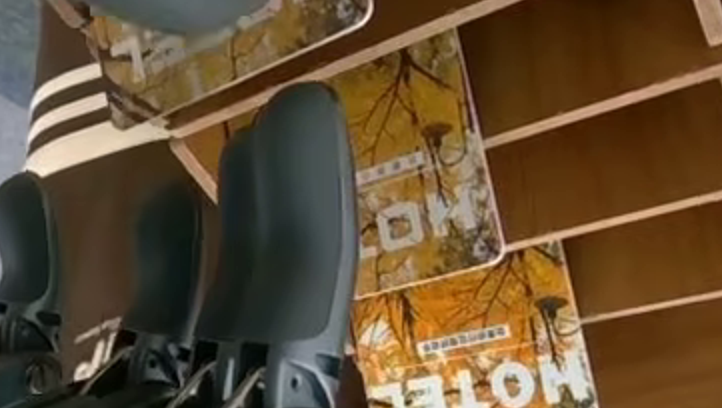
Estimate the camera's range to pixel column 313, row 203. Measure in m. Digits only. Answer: 0.131
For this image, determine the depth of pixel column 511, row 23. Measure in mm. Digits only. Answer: 151
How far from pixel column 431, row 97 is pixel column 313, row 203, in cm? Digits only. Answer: 3.4
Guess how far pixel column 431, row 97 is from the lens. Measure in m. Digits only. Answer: 0.152
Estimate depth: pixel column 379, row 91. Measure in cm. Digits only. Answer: 15.7
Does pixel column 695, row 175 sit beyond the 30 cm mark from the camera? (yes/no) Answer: no
